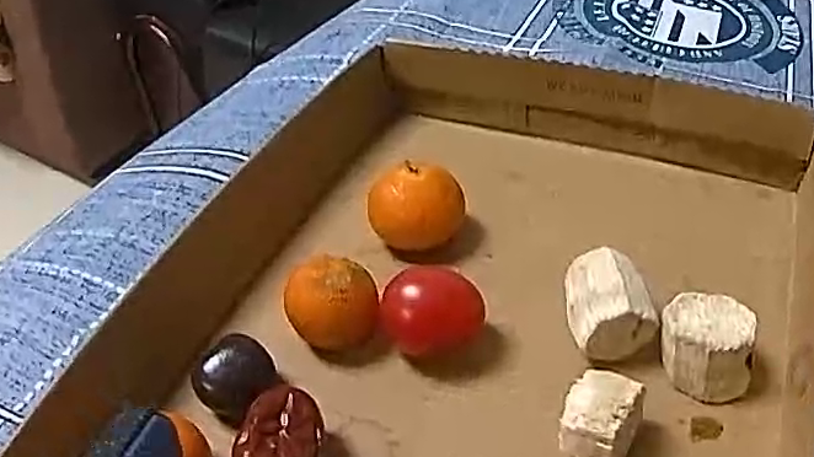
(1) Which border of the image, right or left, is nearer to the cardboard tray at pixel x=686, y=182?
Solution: right
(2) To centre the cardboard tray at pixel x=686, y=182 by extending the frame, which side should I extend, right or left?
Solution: right
